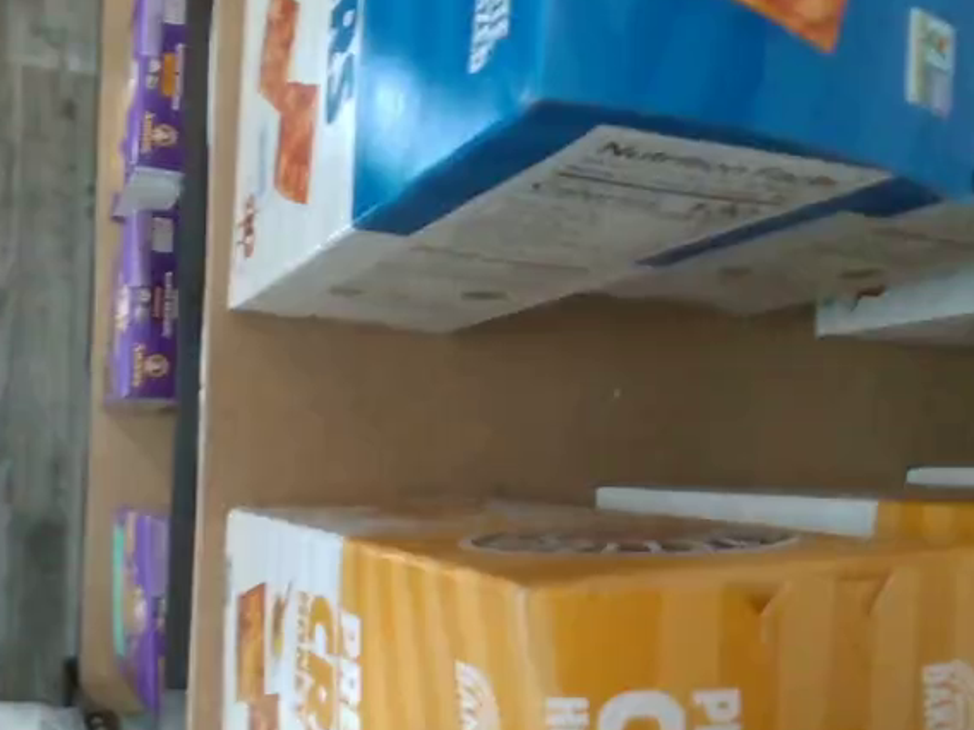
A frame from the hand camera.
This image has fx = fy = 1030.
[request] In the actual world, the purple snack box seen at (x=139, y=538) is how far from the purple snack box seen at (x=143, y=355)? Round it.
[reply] 6 inches
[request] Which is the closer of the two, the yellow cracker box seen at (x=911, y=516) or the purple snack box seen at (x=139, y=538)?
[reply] the yellow cracker box
